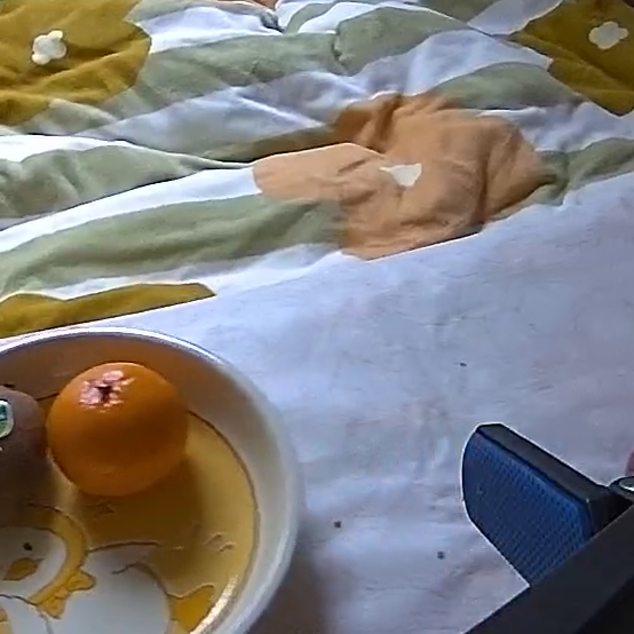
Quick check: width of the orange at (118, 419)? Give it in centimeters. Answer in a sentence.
Width-wise, the orange at (118, 419) comes in at 6.1 centimeters.

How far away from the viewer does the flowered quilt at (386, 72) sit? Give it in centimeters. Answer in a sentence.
From where the picture was taken, the flowered quilt at (386, 72) is about 94.6 centimeters away.

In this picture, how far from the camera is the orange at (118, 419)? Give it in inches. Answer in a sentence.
The estimated depth of the orange at (118, 419) from the camera is 13.9 inches.

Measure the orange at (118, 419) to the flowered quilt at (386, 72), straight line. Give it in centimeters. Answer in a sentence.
The vector from the orange at (118, 419) to the flowered quilt at (386, 72) has a length of 69.5 centimeters.

